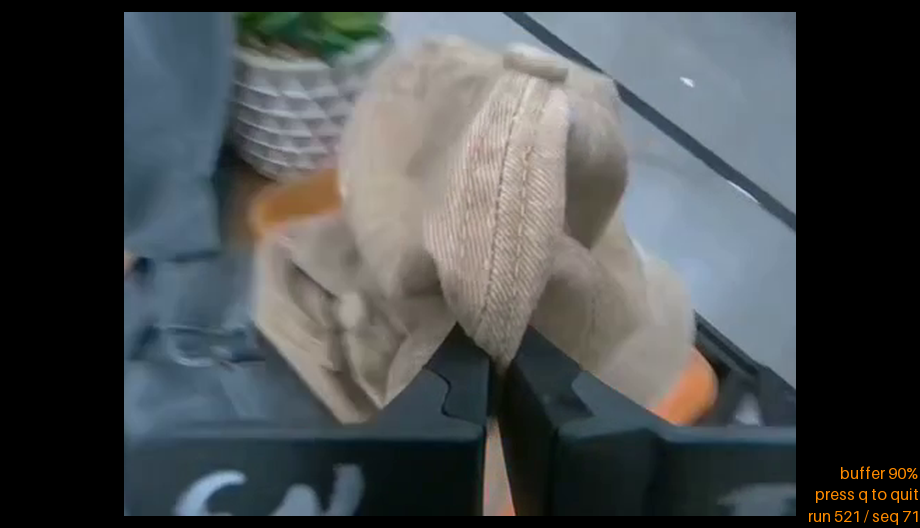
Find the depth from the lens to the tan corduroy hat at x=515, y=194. 0.09 m.
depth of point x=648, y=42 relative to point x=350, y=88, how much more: 1.64 m.
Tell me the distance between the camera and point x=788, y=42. 2.11 m.
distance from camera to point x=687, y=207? 1.58 m.
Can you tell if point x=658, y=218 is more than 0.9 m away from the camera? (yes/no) Yes.
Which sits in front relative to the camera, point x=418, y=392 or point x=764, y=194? Point x=418, y=392.
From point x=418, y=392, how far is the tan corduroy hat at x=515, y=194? 0.04 m.
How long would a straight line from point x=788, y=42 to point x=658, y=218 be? 1.33 m.
